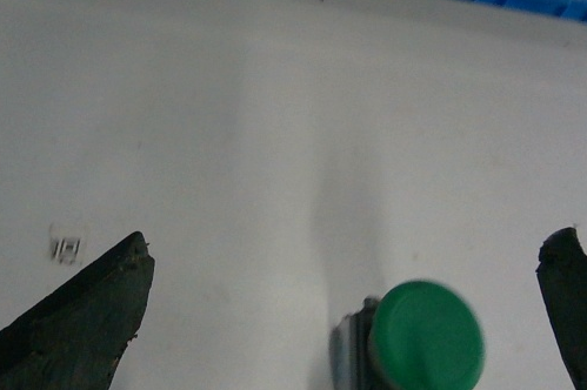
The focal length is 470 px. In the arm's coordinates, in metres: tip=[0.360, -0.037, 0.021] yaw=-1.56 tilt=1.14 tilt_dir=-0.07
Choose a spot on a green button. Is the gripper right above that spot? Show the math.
Green button: pixel (424, 347)
Where the gripper would land: (275, 355)
Error right in the image ≈ 0.037 m
Error up in the image ≈ -0.008 m
Image right, in the arm's axes = (cos(yaw), sin(yaw)) = (cos(-1.56), sin(-1.56)) = (0.011, -1.000)
Image up, in the arm's axes = (-sin(yaw), cos(yaw)) = (1.000, 0.011)
Move = error right × image right + error up × image up = 0.037 × (0.011, -1.000) + (-0.008) × (1.000, 0.011) = (-0.008, -0.037) m
New position = tip + move = (0.360, -0.037) + (-0.008, -0.037) = (0.352, -0.074) m
Distance to move = √((-0.008)² + (-0.037)²) = 0.038 m
Lined up (within 0.02 m)? 0.038 ≥ 0.02, so no
